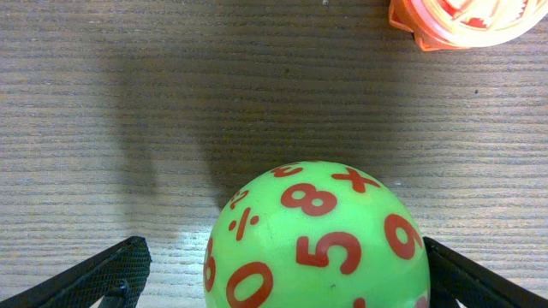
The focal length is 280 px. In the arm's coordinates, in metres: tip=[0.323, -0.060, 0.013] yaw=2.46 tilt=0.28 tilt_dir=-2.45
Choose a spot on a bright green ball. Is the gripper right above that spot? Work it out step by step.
Bright green ball: pixel (317, 240)
Going straight down, the gripper lands at: (271, 222)
Error right in the picture: about 0.009 m
Error up in the picture: about 0.019 m (measured parallel to the ground, though from here the point appears below the landing spot)
Picture right, in the arm's axes = (cos(yaw), sin(yaw)) = (cos(2.46), sin(2.46)) = (-0.777, 0.630)
Picture up, in the arm's axes = (-sin(yaw), cos(yaw)) = (-0.630, -0.777)
Move = error right * picture right + error up * picture up = 0.009 * (-0.777, 0.630) + 0.019 * (-0.630, -0.777) = (-0.019, -0.009) m
Goal = tip + move = (0.323, -0.060) + (-0.019, -0.009) = (0.304, -0.069) m
Distance to move = sqrt((-0.019)^2 + (-0.009)^2) = 0.021 m
Lined up (within 0.02 m)? 0.021 >= 0.02, so no
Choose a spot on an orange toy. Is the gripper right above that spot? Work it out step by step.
Orange toy: pixel (458, 20)
Going straight down, the gripper lands at: (271, 222)
Error right in the picture: about 0.056 m
Error up in the picture: about 0.076 m
Picture right, in the arm's axes = (cos(yaw), sin(yaw)) = (cos(2.46), sin(2.46)) = (-0.777, 0.630)
Picture up, in the arm's axes = (-sin(yaw), cos(yaw)) = (-0.630, -0.777)
Move = error right * picture right + error up * picture up = 0.056 * (-0.777, 0.630) + 0.076 * (-0.630, -0.777) = (-0.091, -0.024) m
Goal = tip + move = (0.323, -0.060) + (-0.091, -0.024) = (0.232, -0.084) m
Distance to move = sqrt((-0.091)^2 + (-0.024)^2) = 0.094 m
Lined up (within 0.02 m)? 0.094 >= 0.02, so no
